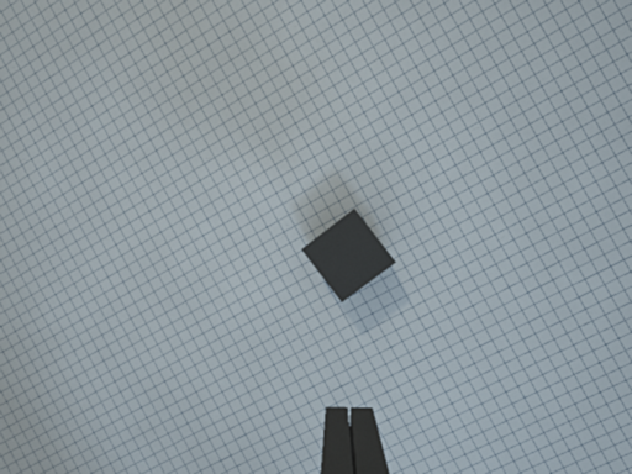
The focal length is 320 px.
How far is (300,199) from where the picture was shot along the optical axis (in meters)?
0.265

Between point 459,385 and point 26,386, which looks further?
point 26,386

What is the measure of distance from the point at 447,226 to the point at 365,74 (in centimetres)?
13.7

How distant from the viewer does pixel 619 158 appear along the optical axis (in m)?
0.243

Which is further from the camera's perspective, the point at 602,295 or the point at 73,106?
the point at 73,106

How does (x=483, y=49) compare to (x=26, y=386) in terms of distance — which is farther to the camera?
(x=26, y=386)

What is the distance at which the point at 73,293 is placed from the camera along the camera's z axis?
28.6cm

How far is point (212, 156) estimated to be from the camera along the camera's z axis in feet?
0.888

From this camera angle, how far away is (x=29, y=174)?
28.6cm

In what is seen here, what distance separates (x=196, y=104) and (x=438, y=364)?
29.3 centimetres

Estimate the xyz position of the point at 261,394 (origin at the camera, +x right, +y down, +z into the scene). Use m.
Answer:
(-0.047, 0.134, 0.274)

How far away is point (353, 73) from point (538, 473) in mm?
351

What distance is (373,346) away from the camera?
26.4 centimetres

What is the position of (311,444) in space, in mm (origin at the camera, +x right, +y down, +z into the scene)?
(-4, 175, 271)

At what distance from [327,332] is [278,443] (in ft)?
0.346

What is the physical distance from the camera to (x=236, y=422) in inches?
10.90

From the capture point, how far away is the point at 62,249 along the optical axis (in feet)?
0.938
